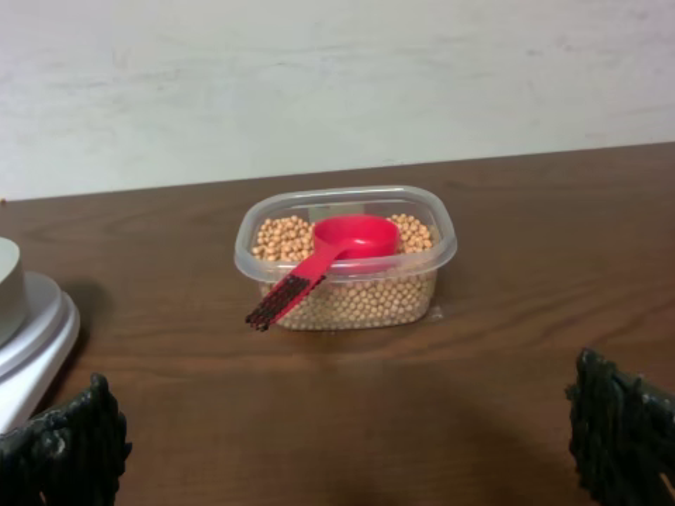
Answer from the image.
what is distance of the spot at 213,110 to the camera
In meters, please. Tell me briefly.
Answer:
It's roughly 0.565 metres from the lens.
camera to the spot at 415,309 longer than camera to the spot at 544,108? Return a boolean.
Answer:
false
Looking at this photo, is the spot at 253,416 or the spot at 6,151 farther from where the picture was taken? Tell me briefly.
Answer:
The spot at 6,151, by depth.
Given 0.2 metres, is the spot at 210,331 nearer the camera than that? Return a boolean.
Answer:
false
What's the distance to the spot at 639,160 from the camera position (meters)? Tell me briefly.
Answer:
I'd estimate 0.581 metres.
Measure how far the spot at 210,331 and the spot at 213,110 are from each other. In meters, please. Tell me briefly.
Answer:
I'd say 0.318 metres.
